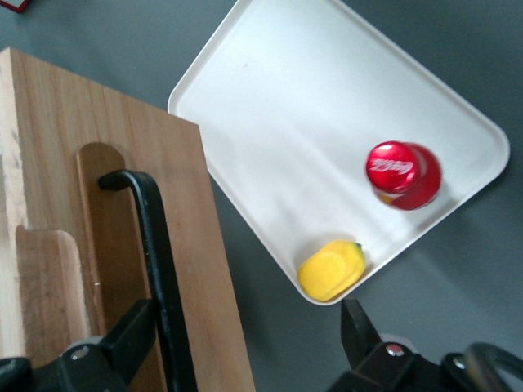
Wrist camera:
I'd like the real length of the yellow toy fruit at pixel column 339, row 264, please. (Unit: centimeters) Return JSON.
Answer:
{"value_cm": 8.2}
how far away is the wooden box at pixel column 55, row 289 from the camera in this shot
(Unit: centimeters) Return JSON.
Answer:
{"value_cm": 14.3}
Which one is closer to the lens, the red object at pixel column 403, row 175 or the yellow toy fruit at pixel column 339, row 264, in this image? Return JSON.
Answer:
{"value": "red object"}
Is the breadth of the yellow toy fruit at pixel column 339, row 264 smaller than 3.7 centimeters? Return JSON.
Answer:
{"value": false}
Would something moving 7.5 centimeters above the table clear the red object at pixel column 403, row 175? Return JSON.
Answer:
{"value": false}
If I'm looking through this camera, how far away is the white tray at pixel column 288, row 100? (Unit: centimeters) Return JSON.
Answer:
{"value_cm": 40.0}
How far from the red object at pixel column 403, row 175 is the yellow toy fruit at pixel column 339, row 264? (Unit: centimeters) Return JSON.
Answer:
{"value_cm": 14.4}
